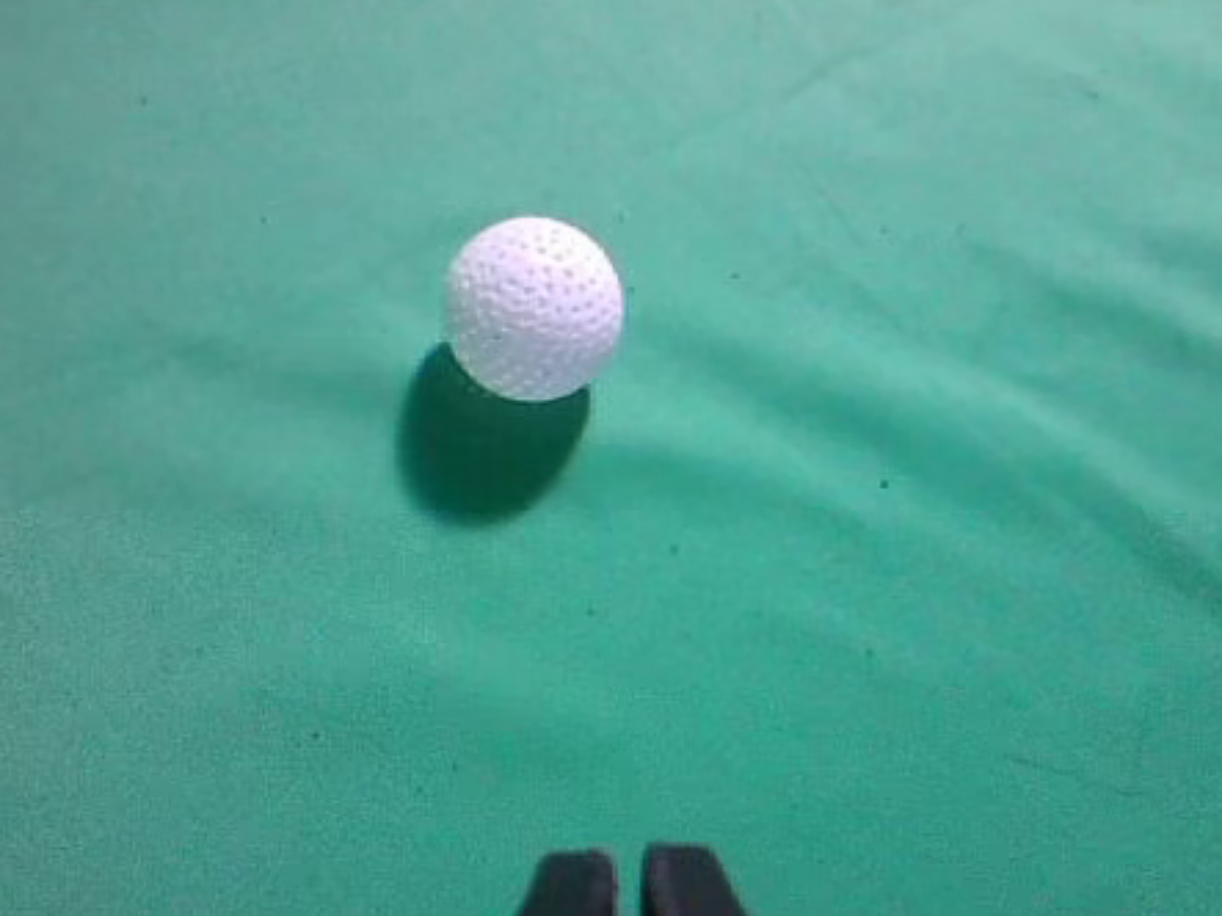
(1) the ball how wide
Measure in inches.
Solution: 1.3 inches
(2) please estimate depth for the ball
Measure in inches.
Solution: 10.1 inches
